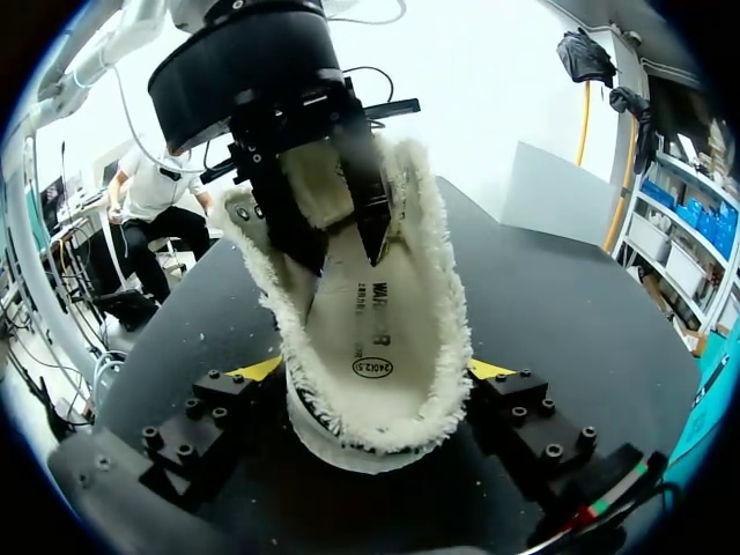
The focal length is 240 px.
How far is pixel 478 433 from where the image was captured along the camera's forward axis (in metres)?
0.073

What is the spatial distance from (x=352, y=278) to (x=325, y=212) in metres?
0.049

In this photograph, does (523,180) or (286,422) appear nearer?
(286,422)

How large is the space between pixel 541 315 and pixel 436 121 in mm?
1335

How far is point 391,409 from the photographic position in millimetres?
82

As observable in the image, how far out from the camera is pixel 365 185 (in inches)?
5.40

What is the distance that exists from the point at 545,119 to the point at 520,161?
1.424 meters

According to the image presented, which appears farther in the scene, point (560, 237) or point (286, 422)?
point (560, 237)

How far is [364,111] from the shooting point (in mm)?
106

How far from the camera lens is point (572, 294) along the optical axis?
0.201 m

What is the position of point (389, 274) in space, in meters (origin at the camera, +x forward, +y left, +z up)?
(0.153, -0.010, 0.001)

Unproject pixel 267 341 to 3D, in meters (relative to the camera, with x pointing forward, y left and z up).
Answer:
(0.135, 0.064, -0.040)

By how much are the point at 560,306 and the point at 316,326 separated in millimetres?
219

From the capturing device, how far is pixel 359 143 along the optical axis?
117mm

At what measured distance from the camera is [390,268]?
156mm

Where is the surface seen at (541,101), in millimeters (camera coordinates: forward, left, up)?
(969, -1093, 1132)

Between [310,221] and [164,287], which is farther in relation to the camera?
[164,287]

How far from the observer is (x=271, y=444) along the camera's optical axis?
0.084 m

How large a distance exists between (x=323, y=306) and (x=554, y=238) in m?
0.410

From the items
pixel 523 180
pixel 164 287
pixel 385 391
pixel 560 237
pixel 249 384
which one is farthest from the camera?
pixel 164 287

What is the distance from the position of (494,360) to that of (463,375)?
7.8 cm

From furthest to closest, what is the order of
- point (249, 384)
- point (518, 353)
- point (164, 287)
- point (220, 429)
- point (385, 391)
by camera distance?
point (164, 287) → point (518, 353) → point (385, 391) → point (249, 384) → point (220, 429)

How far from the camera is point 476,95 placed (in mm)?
1030
